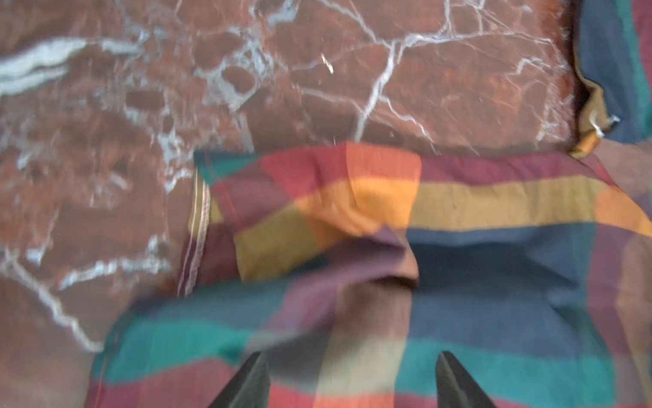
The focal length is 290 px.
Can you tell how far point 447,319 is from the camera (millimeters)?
187 mm.
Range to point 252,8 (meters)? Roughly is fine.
0.19 m.
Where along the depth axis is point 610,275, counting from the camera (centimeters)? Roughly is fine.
25 cm.
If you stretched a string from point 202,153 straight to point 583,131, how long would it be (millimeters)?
315 mm.
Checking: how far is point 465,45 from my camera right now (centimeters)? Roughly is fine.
22 cm.
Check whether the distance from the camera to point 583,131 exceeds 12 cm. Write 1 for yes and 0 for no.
1
